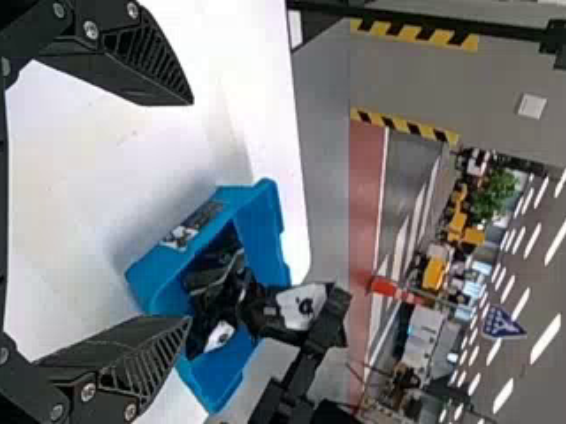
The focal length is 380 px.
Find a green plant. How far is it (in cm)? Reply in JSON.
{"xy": [489, 198], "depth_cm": 1076.1}
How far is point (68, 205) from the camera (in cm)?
35.5
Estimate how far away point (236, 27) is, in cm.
47.8
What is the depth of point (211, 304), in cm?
54.6
